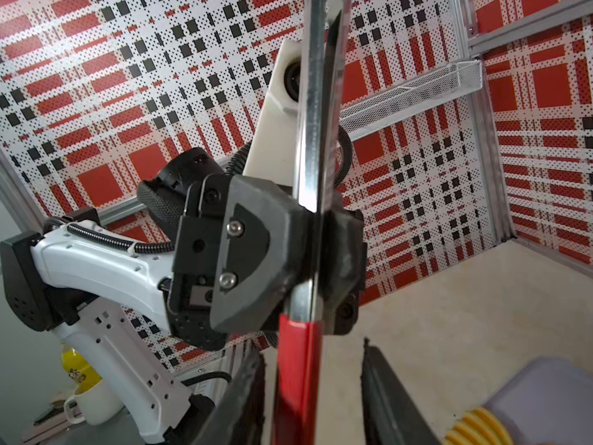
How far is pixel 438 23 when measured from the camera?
2.022 feet

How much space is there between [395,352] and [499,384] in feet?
0.57

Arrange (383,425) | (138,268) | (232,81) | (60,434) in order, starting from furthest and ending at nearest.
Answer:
(60,434) > (232,81) > (138,268) > (383,425)

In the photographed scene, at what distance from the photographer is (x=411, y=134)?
0.68 meters

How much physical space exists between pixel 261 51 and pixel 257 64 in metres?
0.03

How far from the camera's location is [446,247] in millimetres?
777

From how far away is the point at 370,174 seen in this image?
70.1 cm

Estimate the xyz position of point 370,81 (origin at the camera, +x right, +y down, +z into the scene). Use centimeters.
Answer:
(17.2, -30.4, 64.1)

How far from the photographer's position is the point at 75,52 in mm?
584

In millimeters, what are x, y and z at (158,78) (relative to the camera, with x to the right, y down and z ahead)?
(-285, -283, 609)

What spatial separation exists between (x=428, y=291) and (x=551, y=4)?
55.3 cm

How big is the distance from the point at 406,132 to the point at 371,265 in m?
0.33

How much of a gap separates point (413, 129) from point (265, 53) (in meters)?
0.38

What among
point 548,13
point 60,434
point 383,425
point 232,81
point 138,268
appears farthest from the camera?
point 60,434

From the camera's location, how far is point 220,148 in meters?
0.66

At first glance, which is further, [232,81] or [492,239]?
[492,239]

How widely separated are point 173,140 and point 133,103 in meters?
0.10

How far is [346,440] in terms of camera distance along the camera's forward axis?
464 mm

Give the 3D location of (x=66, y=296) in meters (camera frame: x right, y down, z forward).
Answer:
(-0.272, 0.081, 0.367)

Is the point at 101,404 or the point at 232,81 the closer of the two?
the point at 232,81

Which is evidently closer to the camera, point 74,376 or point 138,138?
point 138,138

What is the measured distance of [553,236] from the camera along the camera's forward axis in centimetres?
63.4

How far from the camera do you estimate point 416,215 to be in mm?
743
